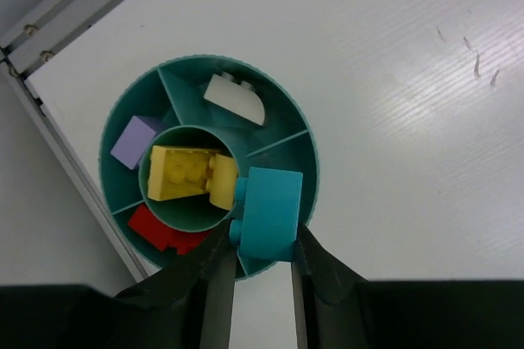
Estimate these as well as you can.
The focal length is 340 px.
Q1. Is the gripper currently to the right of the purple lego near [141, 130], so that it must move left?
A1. Yes.

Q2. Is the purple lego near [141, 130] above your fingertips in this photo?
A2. Yes.

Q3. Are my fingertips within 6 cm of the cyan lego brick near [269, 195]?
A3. Yes.

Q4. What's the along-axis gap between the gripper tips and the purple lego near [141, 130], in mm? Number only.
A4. 92

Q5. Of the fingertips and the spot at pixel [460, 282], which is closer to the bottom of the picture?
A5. The spot at pixel [460, 282].

